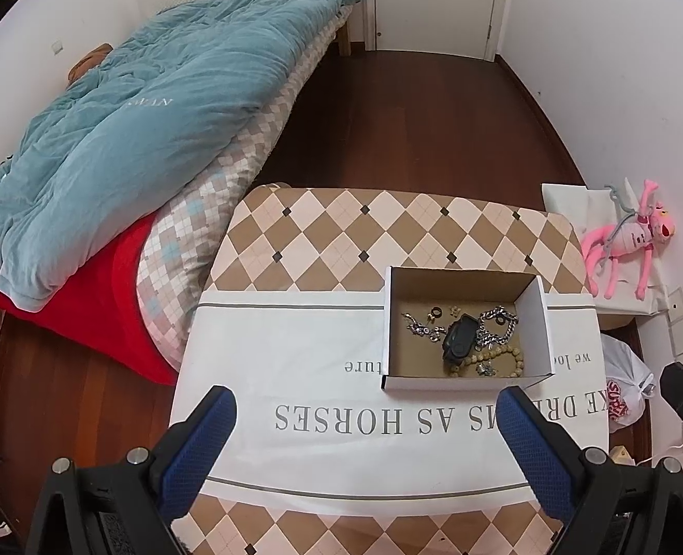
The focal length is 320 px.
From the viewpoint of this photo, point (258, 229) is 48 centimeters away.
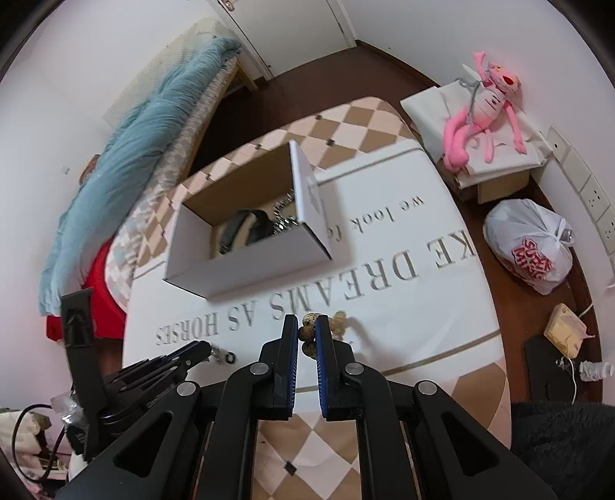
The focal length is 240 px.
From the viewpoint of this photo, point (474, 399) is 13 centimeters away.
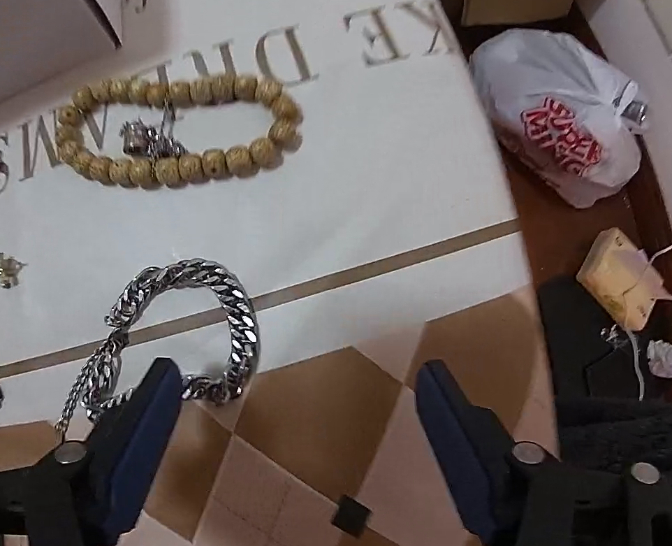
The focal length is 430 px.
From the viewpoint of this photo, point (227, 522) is 13 centimeters away.
